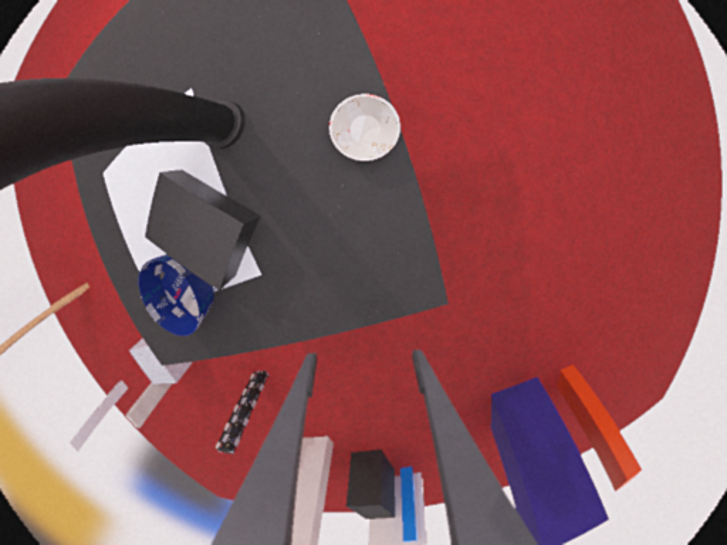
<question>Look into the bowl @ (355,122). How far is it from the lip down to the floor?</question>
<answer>approx. 2.9 centimeters</answer>
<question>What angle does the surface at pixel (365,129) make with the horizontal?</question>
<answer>approx. 0°</answer>
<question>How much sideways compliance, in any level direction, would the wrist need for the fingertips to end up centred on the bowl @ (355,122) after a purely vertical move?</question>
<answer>approx. 13.6 centimeters</answer>
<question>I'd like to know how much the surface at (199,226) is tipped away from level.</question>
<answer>approx. 0°</answer>
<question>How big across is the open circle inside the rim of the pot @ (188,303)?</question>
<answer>approx. 17.6 centimeters</answer>
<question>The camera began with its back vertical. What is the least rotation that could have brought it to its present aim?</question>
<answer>approx. 67°</answer>
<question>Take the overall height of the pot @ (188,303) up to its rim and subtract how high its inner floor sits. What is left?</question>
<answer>approx. 6.9 centimeters</answer>
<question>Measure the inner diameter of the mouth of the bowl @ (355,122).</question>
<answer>approx. 9.8 centimeters</answer>
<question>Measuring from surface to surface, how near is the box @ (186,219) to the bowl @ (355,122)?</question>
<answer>approx. 18.1 centimeters</answer>
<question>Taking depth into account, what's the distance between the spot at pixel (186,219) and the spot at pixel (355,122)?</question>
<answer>approx. 32.5 centimeters</answer>
